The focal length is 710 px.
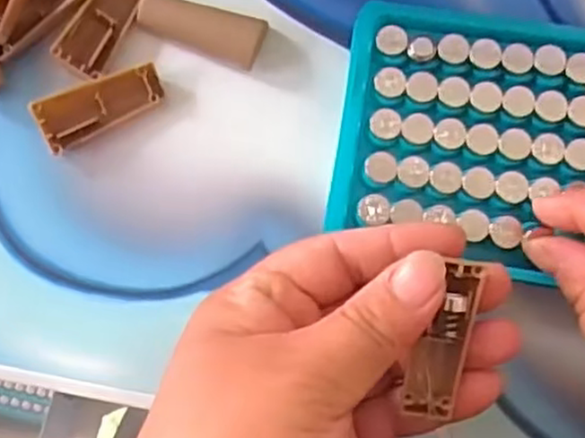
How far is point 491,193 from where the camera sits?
0.254 meters

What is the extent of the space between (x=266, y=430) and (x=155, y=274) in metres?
0.102

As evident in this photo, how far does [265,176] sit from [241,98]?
0.110ft

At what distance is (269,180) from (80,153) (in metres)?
0.075

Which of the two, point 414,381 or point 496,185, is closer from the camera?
point 414,381

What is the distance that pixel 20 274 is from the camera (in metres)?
0.267

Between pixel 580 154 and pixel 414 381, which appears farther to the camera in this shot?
pixel 580 154

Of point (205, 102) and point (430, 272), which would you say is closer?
point (430, 272)

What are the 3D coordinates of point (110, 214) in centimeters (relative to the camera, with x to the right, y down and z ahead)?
(-7.1, -0.2, 27.1)

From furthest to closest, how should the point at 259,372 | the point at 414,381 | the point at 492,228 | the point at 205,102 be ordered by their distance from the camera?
1. the point at 205,102
2. the point at 492,228
3. the point at 414,381
4. the point at 259,372

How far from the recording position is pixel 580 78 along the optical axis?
26.2cm

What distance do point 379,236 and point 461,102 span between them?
64 millimetres

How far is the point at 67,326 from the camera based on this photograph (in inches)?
10.43

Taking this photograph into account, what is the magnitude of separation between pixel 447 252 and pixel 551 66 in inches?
3.31

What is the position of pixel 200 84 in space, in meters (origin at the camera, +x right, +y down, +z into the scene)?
(-0.037, -0.054, 0.280)

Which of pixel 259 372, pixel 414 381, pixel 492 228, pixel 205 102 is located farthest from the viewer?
pixel 205 102

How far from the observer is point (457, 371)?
0.222m

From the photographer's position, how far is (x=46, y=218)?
0.270m

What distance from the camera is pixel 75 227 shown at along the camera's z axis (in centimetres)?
27.0

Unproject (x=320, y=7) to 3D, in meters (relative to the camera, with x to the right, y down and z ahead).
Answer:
(0.011, -0.085, 0.284)

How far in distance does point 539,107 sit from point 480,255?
0.057 meters

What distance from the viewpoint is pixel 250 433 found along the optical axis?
182 millimetres

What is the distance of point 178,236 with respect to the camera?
26.9 centimetres
